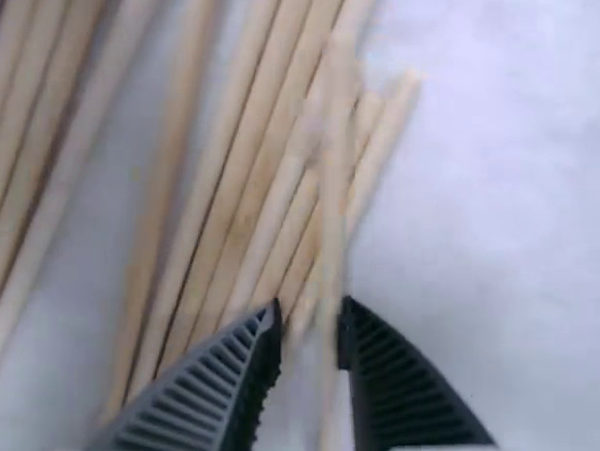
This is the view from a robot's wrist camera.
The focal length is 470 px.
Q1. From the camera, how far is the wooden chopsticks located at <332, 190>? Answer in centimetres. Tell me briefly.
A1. It's about 13.9 centimeters away.

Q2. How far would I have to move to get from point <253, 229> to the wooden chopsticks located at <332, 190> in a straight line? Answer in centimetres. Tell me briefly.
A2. About 2.7 centimeters apart.

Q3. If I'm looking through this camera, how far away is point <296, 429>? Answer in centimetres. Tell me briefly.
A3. Around 16.0 centimeters.

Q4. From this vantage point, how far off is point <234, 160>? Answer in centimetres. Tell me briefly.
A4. It's roughly 13.8 centimeters from the lens.

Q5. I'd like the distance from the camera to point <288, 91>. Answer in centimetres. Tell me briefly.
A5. Estimated at 13.0 centimeters.

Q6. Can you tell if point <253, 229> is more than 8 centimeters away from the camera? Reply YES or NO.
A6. YES

